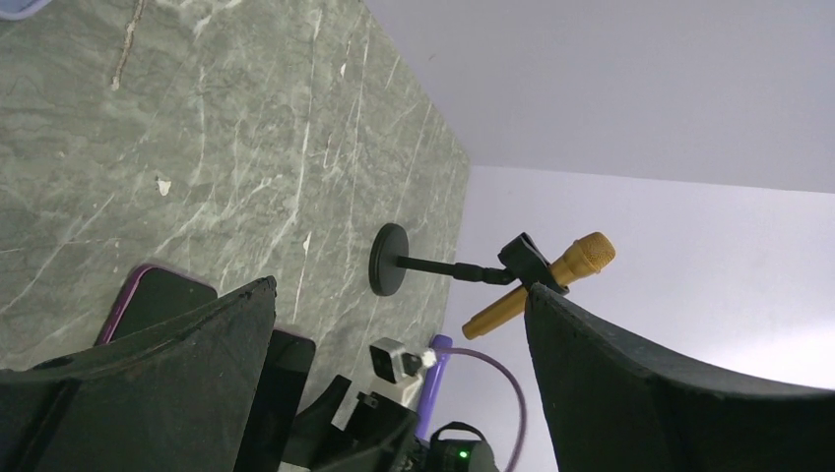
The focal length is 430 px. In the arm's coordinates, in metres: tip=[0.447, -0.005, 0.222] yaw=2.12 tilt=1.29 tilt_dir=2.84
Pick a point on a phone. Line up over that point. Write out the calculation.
Phone: pixel (160, 294)
Where the gripper would land: (38, 239)
Offset right in the image ~ 0.059 m
Offset up in the image ~ -0.049 m
Image right, in the arm's axes = (cos(yaw), sin(yaw)) = (cos(2.12), sin(2.12)) = (-0.522, 0.853)
Image up, in the arm's axes = (-sin(yaw), cos(yaw)) = (-0.853, -0.522)
Move = offset right * image right + offset up * image up = 0.059 * (-0.522, 0.853) + (-0.049) * (-0.853, -0.522) = (0.011, 0.076) m
Target = tip + move = (0.447, -0.005) + (0.011, 0.076) = (0.458, 0.071) m
Distance to move = sqrt(0.011**2 + 0.076**2) = 0.077 m
Lined up before the move (within 0.02 m)? 0.077 >= 0.02, so no
